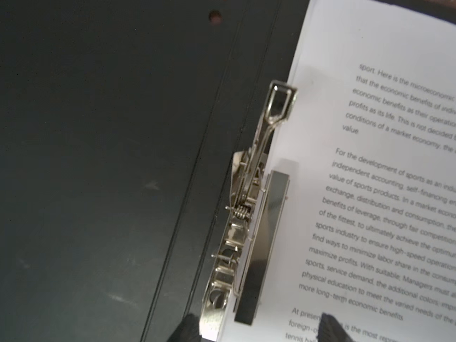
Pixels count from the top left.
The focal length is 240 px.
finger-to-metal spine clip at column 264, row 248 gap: 0.032 metres
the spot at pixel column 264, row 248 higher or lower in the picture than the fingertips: higher
